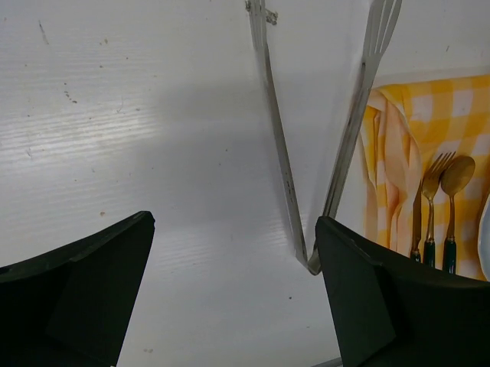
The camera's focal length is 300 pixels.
- In the camera image, which side of the fork located at [438, 167], right or left, is the one nearer the gripper?
- left
- Fill the blank with left or right so the sentence is correct for the camera view: 'The gripper is not to the ___ of the fork located at [438, 167].'
- right
- Which way should the yellow checked cloth located at [416, 121] slide to reach the nearer side edge of the photo, left or right?
- right
